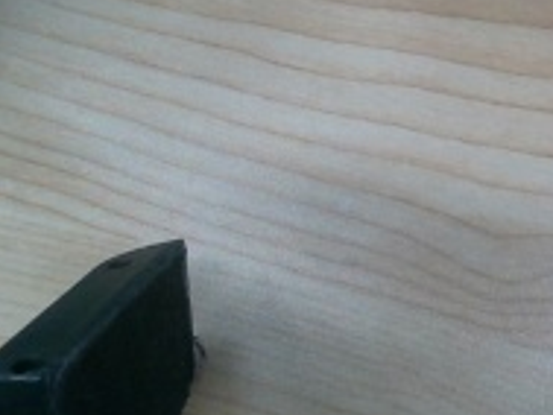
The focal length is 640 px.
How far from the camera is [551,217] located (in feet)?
0.358

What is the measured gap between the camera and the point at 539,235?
0.353 ft

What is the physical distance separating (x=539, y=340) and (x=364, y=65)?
0.067 m

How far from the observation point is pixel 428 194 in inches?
4.55

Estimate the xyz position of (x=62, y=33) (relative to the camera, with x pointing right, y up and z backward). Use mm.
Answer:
(-46, 38, -151)

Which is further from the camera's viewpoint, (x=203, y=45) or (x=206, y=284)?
(x=203, y=45)

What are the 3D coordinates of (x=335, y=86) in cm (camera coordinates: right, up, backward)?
(1.2, 2.5, -13.2)

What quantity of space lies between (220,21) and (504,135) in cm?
6.7

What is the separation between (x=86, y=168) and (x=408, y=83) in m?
0.066

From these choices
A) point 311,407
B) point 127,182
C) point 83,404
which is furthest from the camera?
point 127,182

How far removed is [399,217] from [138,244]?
47 mm

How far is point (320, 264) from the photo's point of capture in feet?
0.366

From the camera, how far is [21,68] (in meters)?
0.147

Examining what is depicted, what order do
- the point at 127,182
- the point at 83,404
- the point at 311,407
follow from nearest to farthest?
1. the point at 83,404
2. the point at 311,407
3. the point at 127,182

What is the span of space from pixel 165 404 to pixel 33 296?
44 millimetres

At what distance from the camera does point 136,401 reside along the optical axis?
7.7cm

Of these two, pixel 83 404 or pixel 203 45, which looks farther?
pixel 203 45

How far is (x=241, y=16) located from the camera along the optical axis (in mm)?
146

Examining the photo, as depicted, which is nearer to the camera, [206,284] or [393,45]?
[206,284]

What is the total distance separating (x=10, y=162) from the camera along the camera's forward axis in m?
0.133

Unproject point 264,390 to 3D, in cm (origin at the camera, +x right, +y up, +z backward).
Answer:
(-0.2, -2.9, -10.2)

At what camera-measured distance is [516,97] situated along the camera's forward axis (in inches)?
4.89

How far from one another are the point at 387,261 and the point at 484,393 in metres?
0.028
